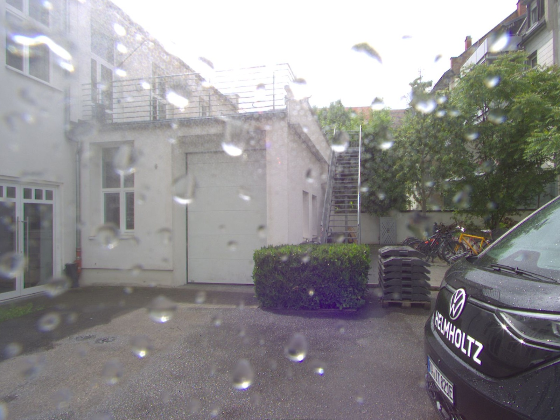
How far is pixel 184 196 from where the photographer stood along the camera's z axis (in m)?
9.26

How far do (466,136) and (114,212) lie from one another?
12.7 metres

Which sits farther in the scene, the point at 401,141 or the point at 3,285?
the point at 401,141

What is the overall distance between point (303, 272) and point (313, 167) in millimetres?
6391

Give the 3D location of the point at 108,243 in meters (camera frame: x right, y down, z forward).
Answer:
(-4.44, 0.83, 9.14)

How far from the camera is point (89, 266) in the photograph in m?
9.27

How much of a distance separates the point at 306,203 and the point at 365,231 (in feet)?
28.3

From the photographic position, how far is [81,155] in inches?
367

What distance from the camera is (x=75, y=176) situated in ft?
30.8

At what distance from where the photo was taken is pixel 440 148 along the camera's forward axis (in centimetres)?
1314

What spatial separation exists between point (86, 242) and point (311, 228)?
20.9ft

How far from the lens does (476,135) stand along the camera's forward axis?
42.6 feet

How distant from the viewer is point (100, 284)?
9184 millimetres

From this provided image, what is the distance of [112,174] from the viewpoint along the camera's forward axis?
33.2ft

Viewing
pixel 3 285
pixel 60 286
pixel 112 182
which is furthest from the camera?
pixel 112 182

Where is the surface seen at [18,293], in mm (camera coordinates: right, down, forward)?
(-5853, 1811, 7981)

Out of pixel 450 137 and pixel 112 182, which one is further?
pixel 450 137

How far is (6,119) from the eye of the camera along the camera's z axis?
25.3 ft

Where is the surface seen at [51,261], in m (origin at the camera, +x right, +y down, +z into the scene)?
(-5.84, 1.27, 9.09)

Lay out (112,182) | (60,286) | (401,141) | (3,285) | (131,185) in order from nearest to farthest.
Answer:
(3,285)
(60,286)
(112,182)
(131,185)
(401,141)

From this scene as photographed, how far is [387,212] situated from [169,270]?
40.2ft

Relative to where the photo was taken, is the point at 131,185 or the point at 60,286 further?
the point at 131,185

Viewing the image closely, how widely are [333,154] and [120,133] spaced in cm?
833
